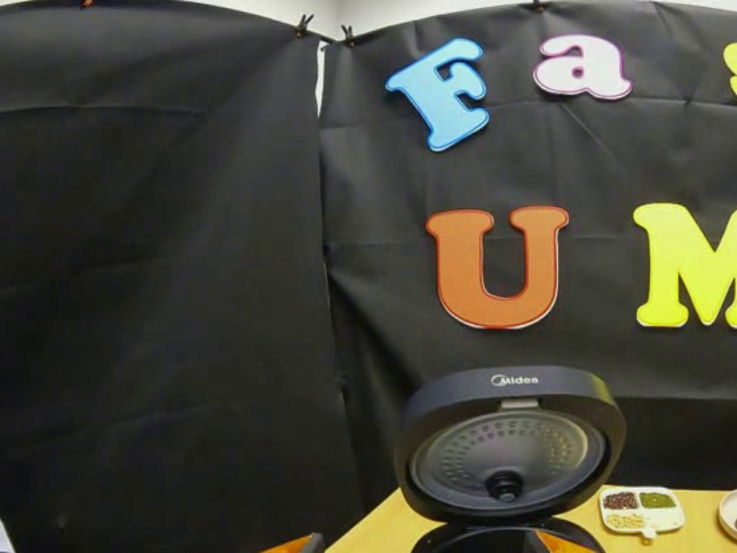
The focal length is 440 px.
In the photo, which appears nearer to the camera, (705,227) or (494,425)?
(494,425)

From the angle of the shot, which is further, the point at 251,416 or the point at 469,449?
the point at 251,416

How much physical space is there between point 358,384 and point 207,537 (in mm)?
580

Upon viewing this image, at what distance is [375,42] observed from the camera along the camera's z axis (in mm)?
1075

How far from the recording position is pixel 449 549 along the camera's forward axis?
0.363m

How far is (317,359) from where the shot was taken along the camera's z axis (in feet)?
3.337

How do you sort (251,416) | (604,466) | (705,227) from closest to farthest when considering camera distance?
1. (604,466)
2. (705,227)
3. (251,416)

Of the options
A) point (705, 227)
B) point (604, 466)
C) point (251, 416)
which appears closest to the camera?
point (604, 466)

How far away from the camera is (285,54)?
1.018 meters

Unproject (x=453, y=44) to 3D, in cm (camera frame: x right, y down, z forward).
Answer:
(18.4, -71.2, 96.4)

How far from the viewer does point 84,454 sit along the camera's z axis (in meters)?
0.617

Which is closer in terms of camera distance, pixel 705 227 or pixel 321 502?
pixel 705 227

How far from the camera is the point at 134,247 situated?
0.752m

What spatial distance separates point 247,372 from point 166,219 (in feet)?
1.343

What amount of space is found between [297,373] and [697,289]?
2.996 feet

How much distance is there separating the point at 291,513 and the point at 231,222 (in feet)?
2.592

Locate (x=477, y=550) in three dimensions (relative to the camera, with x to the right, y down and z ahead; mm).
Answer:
(112, 342, 368)

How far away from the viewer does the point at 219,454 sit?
0.807 meters

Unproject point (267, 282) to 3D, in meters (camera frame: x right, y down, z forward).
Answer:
(-0.229, 0.010, 0.954)

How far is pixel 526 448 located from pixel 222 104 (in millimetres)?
986

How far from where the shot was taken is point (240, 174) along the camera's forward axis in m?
0.926

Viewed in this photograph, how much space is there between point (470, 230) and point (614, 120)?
44.4 centimetres

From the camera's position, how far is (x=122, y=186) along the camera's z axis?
2.409 ft
